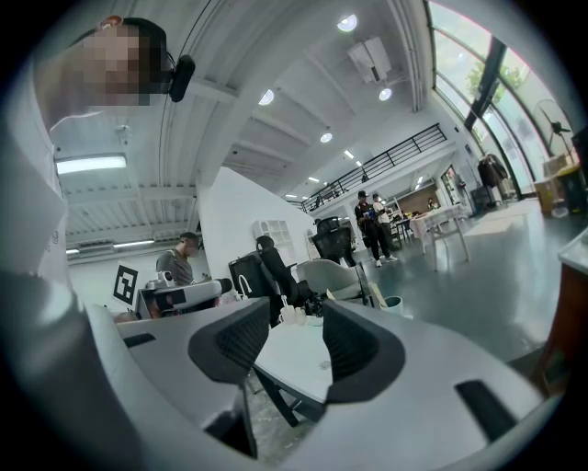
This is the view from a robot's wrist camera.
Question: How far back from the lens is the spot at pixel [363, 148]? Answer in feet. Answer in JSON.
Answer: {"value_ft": 20.5}

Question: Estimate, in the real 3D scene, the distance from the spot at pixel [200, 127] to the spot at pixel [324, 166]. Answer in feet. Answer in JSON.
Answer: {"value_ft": 23.4}

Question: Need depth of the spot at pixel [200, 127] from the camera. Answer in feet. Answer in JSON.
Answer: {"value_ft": 4.1}

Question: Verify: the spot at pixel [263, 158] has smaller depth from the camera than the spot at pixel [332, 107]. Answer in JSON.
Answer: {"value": false}

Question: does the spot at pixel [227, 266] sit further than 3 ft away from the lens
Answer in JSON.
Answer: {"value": true}

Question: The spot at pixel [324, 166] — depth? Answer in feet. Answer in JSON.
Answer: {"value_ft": 24.0}

